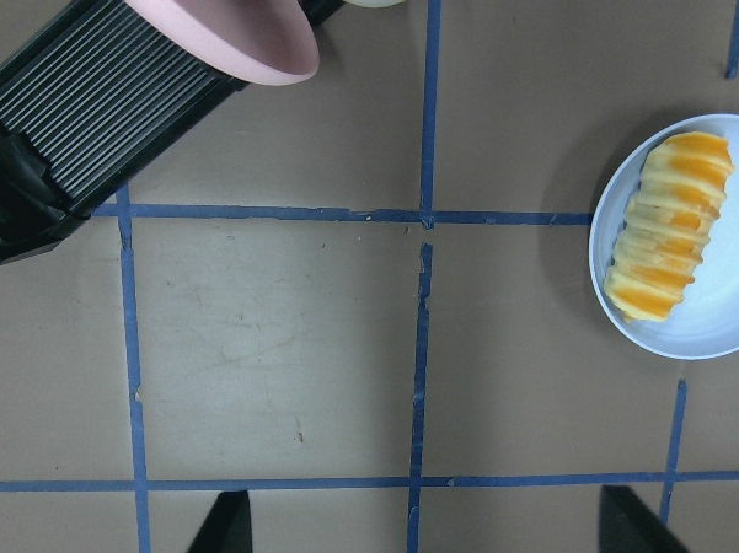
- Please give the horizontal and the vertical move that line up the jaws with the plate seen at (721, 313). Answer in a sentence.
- To face the plate seen at (721, 313) head-on, the hand should translate 28.8 centimetres to the right and 0.4 centimetres up.
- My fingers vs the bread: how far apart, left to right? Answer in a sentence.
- With respect to the gripper tips, the lateral displacement of the bread is 21.2 centimetres to the right.
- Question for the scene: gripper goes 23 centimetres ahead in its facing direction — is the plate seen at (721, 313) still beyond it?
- yep
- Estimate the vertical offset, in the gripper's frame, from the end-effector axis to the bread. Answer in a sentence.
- Relative to where the jaws point in the wrist view, the bread is 8.8 centimetres up.
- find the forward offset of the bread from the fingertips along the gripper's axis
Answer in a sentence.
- To be level with the bread, the gripper must still advance 29.0 centimetres.
